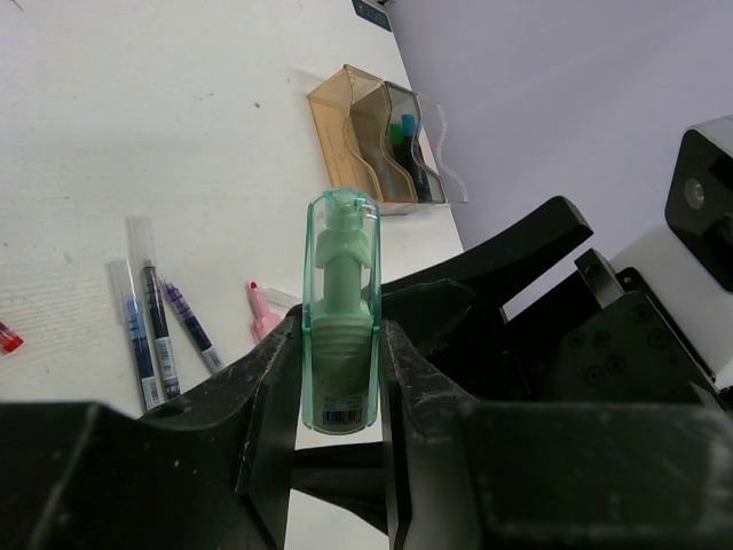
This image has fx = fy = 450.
(1) Please report the distance between the lens and pixel column 22, row 213.
a. 10.8 inches
b. 21.1 inches
Solution: a
(2) Give me the depth of pixel column 189, row 348.
a. 13.4 inches
b. 25.2 inches
Solution: a
(3) What's the camera depth reading for pixel column 133, row 152?
a. 33.4 inches
b. 13.5 inches
c. 52.7 inches
d. 21.2 inches
Solution: b
